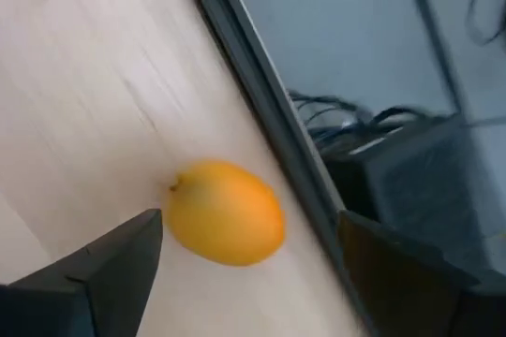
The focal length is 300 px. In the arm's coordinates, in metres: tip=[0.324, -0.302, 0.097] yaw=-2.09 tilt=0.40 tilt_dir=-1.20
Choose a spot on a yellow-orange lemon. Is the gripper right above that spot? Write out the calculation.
Yellow-orange lemon: at (224, 213)
Where the gripper would land: (220, 200)
Error right in the picture ≈ 0.003 m
Error up in the picture ≈ -0.007 m
Picture right, in the arm's axes = (cos(yaw), sin(yaw)) = (cos(-2.09), sin(-2.09)) = (-0.496, -0.868)
Picture up, in the arm's axes = (-sin(yaw), cos(yaw)) = (0.868, -0.496)
Move = error right * picture right + error up * picture up = 0.003 * (-0.496, -0.868) + (-0.007) * (0.868, -0.496) = (-0.008, 0.001) m
Goal = tip + move = (0.324, -0.302) + (-0.008, 0.001) = (0.316, -0.301) m
Length of the move = sqrt((-0.008)^2 + 0.001^2) = 0.008 m
Lined up (within 0.02 m)? 0.008 < 0.02, so yes
